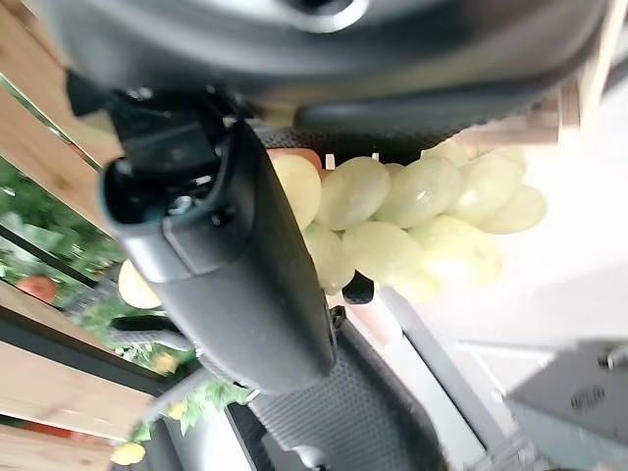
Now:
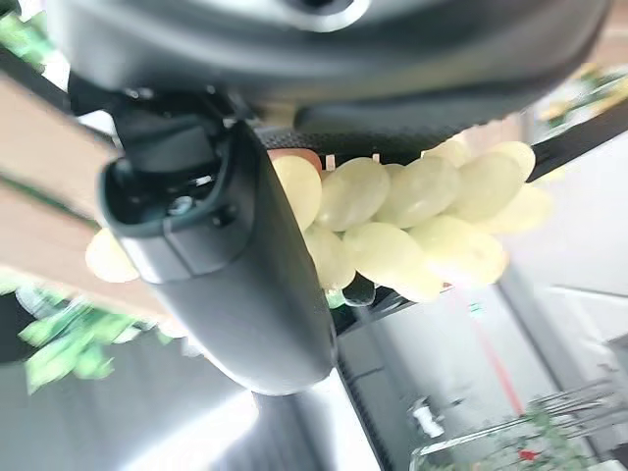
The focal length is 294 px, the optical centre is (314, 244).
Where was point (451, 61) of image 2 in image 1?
on the gripper
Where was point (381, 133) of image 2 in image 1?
on the gripper
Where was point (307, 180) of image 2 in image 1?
moved
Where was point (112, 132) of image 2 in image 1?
on the gripper
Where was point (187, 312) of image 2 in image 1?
on the gripper
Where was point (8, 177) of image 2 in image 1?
out of view
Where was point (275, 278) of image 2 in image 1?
on the gripper
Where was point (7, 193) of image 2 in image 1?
out of view
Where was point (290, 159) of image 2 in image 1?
moved
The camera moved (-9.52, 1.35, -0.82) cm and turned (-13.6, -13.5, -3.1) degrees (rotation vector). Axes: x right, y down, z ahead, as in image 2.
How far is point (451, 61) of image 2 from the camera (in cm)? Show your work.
Same point in image 1: it moves with the camera, so can't triangulate
Depth by eye ≈ 4.4 cm
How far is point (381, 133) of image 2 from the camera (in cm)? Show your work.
Same point in image 1: it moves with the camera, so can't triangulate
Depth by eye ≈ 7.3 cm
